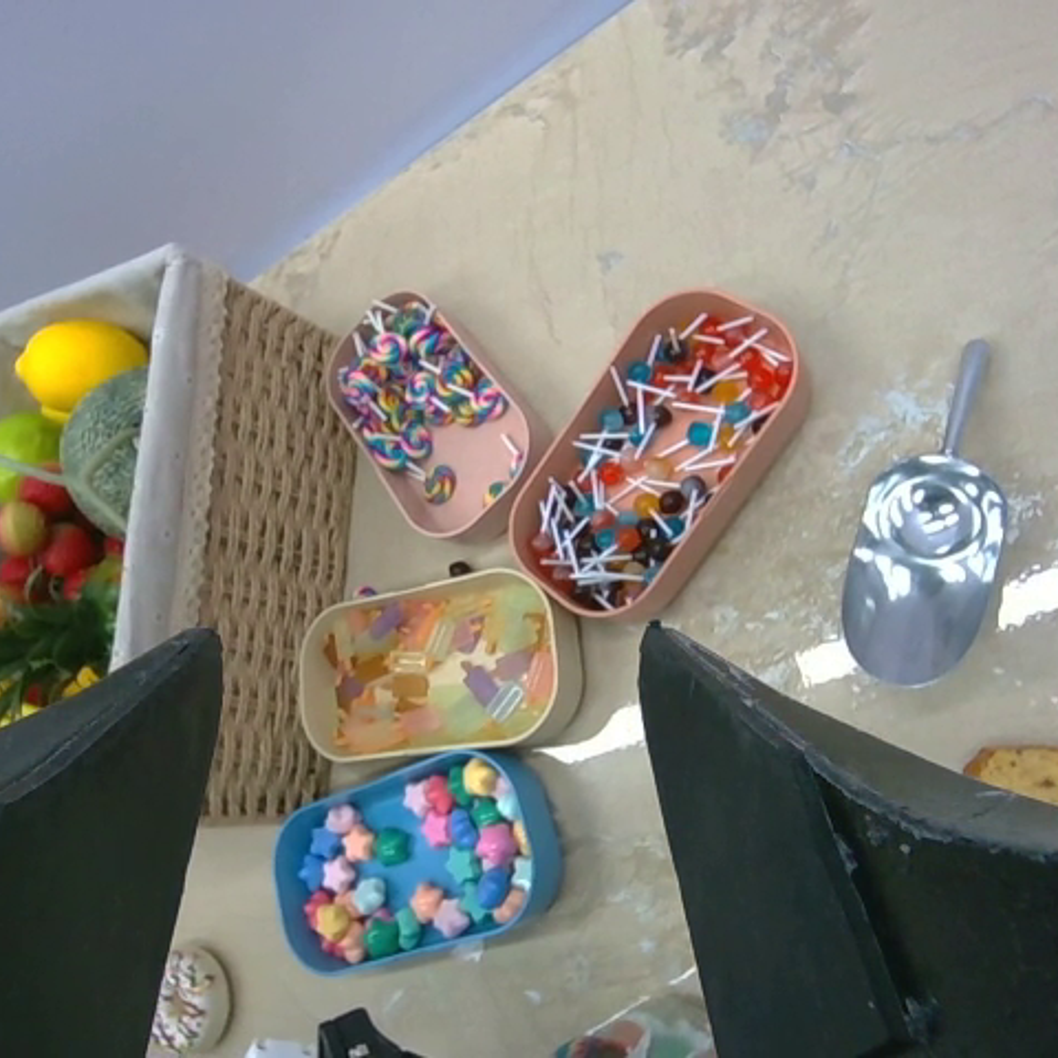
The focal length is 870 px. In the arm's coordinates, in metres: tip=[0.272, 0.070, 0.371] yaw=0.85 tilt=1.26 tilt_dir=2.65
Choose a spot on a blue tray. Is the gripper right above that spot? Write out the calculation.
Blue tray: pixel (375, 799)
Going straight down, the gripper lands at: (846, 760)
Gap right in the image: about -0.286 m
Gap up in the image: about -0.014 m
Image right, in the arm's axes = (cos(yaw), sin(yaw)) = (cos(0.85), sin(0.85)) = (0.660, 0.751)
Image up, in the arm's axes = (-sin(yaw), cos(yaw)) = (-0.751, 0.660)
Move = gap right * image right + gap up * image up = -0.286 * (0.660, 0.751) + (-0.014) * (-0.751, 0.660) = (-0.178, -0.224) m
Goal = tip + move = (0.272, 0.070) + (-0.178, -0.224) = (0.094, -0.154) m
Distance to move = sqrt((-0.178)^2 + (-0.224)^2) = 0.286 m
Lined up (within 0.02 m)? 0.286 >= 0.02, so no
